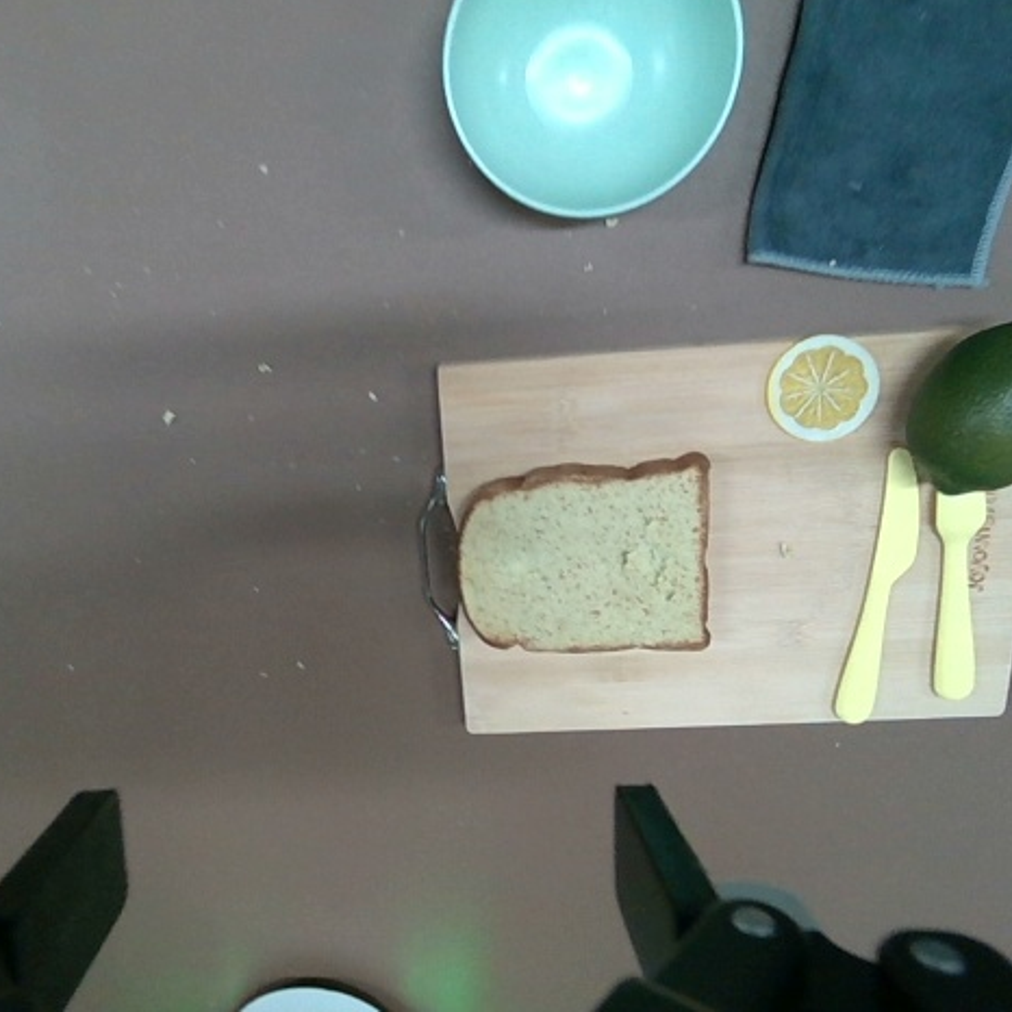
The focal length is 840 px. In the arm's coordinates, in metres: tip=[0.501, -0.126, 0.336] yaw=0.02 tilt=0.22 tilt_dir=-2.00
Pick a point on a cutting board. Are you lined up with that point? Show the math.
Cutting board: pixel (795, 507)
Going straight down, the gripper lands at: (455, 420)
Error right in the image ≈ 0.192 m
Error up in the image ≈ -0.049 m
Image right, in the arm's axes = (cos(yaw), sin(yaw)) = (cos(0.02), sin(0.02)) = (1.000, 0.020)
Image up, in the arm's axes = (-sin(yaw), cos(yaw)) = (-0.020, 1.000)
Move = error right · image right + error up · image up = 0.192 · (1.000, 0.020) + (-0.049) · (-0.020, 1.000) = (0.193, -0.045) m
Target = tip + move = (0.501, -0.126) + (0.193, -0.045) = (0.694, -0.171) m
Length of the move = √(0.193² + (-0.045)²) = 0.198 m
Lined up (within 0.02 m)? 0.198 ≥ 0.02, so no
